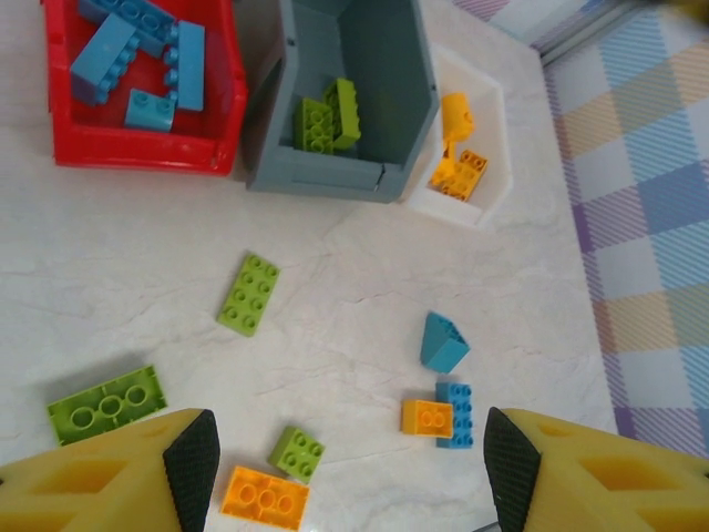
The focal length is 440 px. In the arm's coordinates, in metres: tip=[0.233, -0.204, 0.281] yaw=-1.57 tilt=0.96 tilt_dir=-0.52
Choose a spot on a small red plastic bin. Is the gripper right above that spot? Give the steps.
Small red plastic bin: at (92, 137)
Going straight down, the gripper lands at: (127, 424)
Gap right in the picture ≈ -0.055 m
Gap up in the picture ≈ 0.178 m
Picture right, in the arm's axes = (cos(yaw), sin(yaw)) = (cos(-1.57), sin(-1.57)) = (0.001, -1.000)
Picture up, in the arm's axes = (-sin(yaw), cos(yaw)) = (1.000, 0.001)
Move = gap right · picture right + gap up · picture up = -0.055 · (0.001, -1.000) + 0.178 · (1.000, 0.001) = (0.178, 0.055) m
New position = tip + move = (0.233, -0.204) + (0.178, 0.055) = (0.411, -0.149) m
Length of the move = √(0.178² + 0.055²) = 0.186 m
Lined up (within 0.02 m)? 0.186 ≥ 0.02, so no
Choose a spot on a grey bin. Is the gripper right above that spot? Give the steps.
Grey bin: at (277, 47)
Going straight down, the gripper lands at: (127, 424)
Gap right in the picture ≈ 0.042 m
Gap up in the picture ≈ 0.254 m
Picture right, in the arm's axes = (cos(yaw), sin(yaw)) = (cos(-1.57), sin(-1.57)) = (0.001, -1.000)
Picture up, in the arm's axes = (-sin(yaw), cos(yaw)) = (1.000, 0.001)
Move = gap right · picture right + gap up · picture up = 0.042 · (0.001, -1.000) + 0.254 · (1.000, 0.001) = (0.254, -0.042) m
New position = tip + move = (0.233, -0.204) + (0.254, -0.042) = (0.487, -0.246) m
Length of the move = √(0.254² + (-0.042)²) = 0.257 m
Lined up (within 0.02 m)? 0.257 ≥ 0.02, so no
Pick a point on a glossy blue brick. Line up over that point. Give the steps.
Glossy blue brick: at (444, 348)
Going straight down, the gripper lands at: (127, 424)
Gap right in the picture ≈ 0.276 m
Gap up in the picture ≈ 0.069 m
Picture right, in the arm's axes = (cos(yaw), sin(yaw)) = (cos(-1.57), sin(-1.57)) = (0.001, -1.000)
Picture up, in the arm's axes = (-sin(yaw), cos(yaw)) = (1.000, 0.001)
Move = gap right · picture right + gap up · picture up = 0.276 · (0.001, -1.000) + 0.069 · (1.000, 0.001) = (0.069, -0.276) m
New position = tip + move = (0.233, -0.204) + (0.069, -0.276) = (0.302, -0.480) m
Length of the move = √(0.069² + (-0.276)²) = 0.284 m
Lined up already (within 0.02 m)? 0.284 ≥ 0.02, so no
